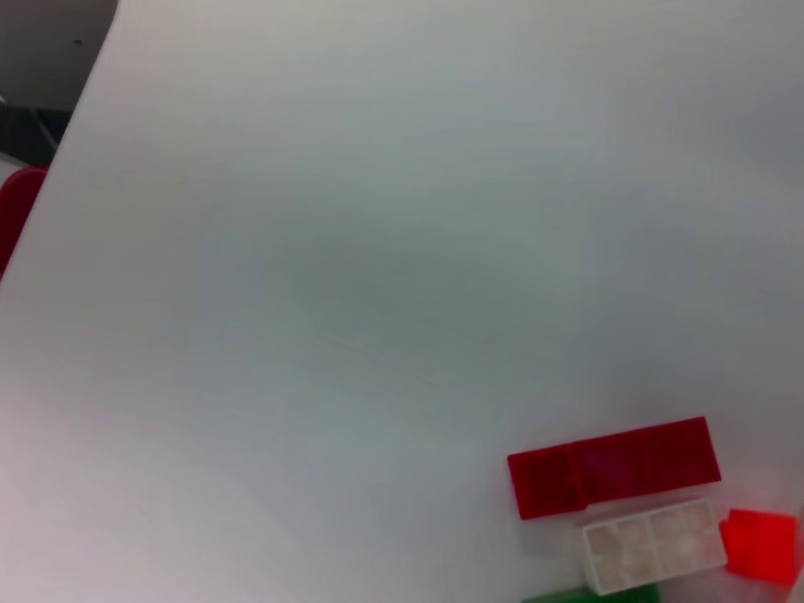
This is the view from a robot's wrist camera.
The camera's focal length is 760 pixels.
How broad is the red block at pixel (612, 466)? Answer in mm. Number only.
16
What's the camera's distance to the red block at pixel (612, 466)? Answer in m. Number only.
0.188
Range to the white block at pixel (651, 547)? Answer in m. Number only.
0.183
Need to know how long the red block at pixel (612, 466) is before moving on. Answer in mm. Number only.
50
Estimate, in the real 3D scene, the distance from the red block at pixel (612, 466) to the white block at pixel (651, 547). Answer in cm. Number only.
2.0
